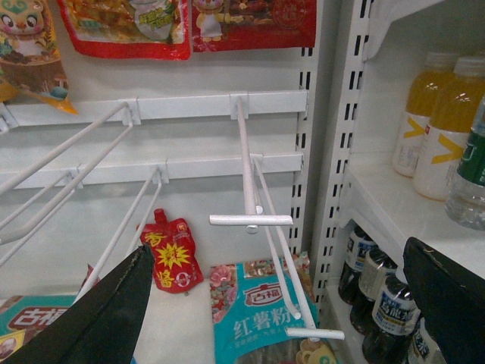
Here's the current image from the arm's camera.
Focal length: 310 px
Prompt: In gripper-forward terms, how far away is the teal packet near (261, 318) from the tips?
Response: Around 9.7 inches to go.

